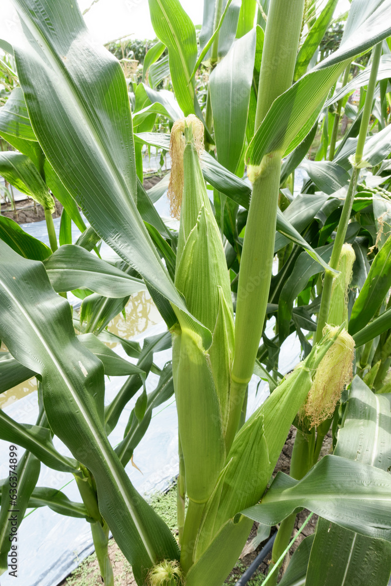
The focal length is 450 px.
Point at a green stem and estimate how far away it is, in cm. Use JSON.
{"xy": [348, 197], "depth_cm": 53.3}
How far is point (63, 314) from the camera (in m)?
0.492
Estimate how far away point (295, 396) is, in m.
0.490
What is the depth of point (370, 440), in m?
0.555
